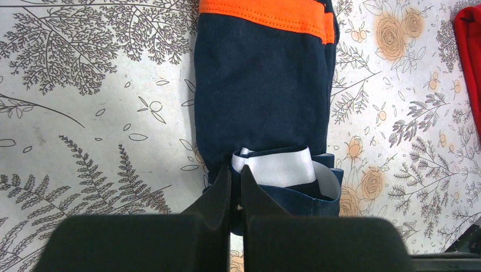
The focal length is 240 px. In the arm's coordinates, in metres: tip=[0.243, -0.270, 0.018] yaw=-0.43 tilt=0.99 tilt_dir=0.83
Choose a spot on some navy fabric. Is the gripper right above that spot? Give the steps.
Navy fabric: pixel (264, 66)
Going straight down, the gripper lands at: (228, 167)
Offset right in the picture ≈ 0.011 m
Offset up in the picture ≈ 0.061 m
Picture right, in the arm's axes = (cos(yaw), sin(yaw)) = (cos(-0.43), sin(-0.43)) = (0.909, -0.417)
Picture up, in the arm's axes = (-sin(yaw), cos(yaw)) = (0.417, 0.909)
Move = offset right × picture right + offset up × picture up = 0.011 × (0.909, -0.417) + 0.061 × (0.417, 0.909) = (0.035, 0.051) m
New position = tip + move = (0.243, -0.270) + (0.035, 0.051) = (0.278, -0.219) m
Distance to move = √(0.035² + 0.051²) = 0.062 m
Lined up (within 0.02 m)? 0.062 ≥ 0.02, so no
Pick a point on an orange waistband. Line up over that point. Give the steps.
Orange waistband: pixel (298, 16)
Going straight down, the gripper lands at: (228, 167)
Offset right in the picture ≈ 0.028 m
Offset up in the picture ≈ 0.090 m
Picture right, in the arm's axes = (cos(yaw), sin(yaw)) = (cos(-0.43), sin(-0.43)) = (0.909, -0.417)
Picture up, in the arm's axes = (-sin(yaw), cos(yaw)) = (0.417, 0.909)
Move = offset right × picture right + offset up × picture up = 0.028 × (0.909, -0.417) + 0.090 × (0.417, 0.909) = (0.063, 0.070) m
New position = tip + move = (0.243, -0.270) + (0.063, 0.070) = (0.306, -0.200) m
Distance to move = √(0.063² + 0.070²) = 0.094 m
Lined up already (within 0.02 m)? 0.094 ≥ 0.02, so no
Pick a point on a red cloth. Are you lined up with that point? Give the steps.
Red cloth: pixel (468, 17)
Going straight down, the gripper lands at: (228, 167)
Offset right in the picture ≈ 0.280 m
Offset up in the picture ≈ 0.160 m
Picture right, in the arm's axes = (cos(yaw), sin(yaw)) = (cos(-0.43), sin(-0.43)) = (0.909, -0.417)
Picture up, in the arm's axes = (-sin(yaw), cos(yaw)) = (0.417, 0.909)
Move = offset right × picture right + offset up × picture up = 0.280 × (0.909, -0.417) + 0.160 × (0.417, 0.909) = (0.321, 0.029) m
New position = tip + move = (0.243, -0.270) + (0.321, 0.029) = (0.564, -0.241) m
Distance to move = √(0.321² + 0.029²) = 0.322 m
Lined up (within 0.02 m)? 0.322 ≥ 0.02, so no
